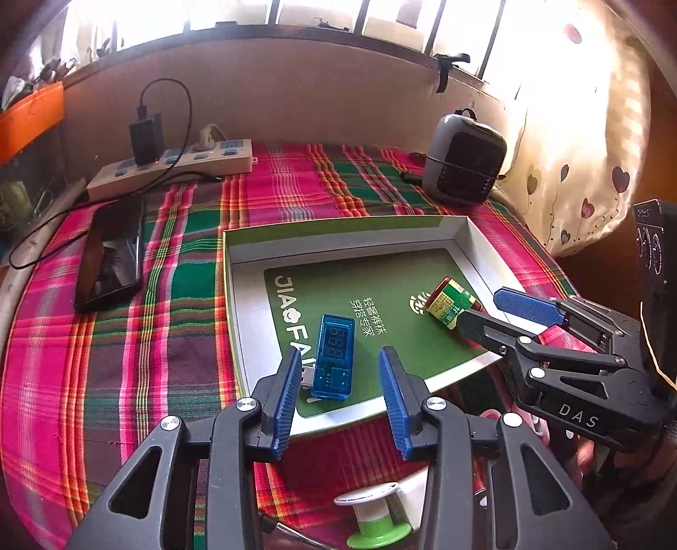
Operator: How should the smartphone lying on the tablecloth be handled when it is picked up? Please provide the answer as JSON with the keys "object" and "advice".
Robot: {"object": "smartphone", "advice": "Grasp it gently by its long side edges, avoid pressing on the screen, and take care not to snag the nearby cable."}
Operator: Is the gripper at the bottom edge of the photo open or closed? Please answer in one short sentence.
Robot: The gripper is open.
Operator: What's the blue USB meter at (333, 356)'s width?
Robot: 22 mm, roughly.
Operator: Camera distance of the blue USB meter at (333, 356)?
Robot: The depth is 149 mm.
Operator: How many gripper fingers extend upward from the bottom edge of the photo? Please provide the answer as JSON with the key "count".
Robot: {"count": 2}
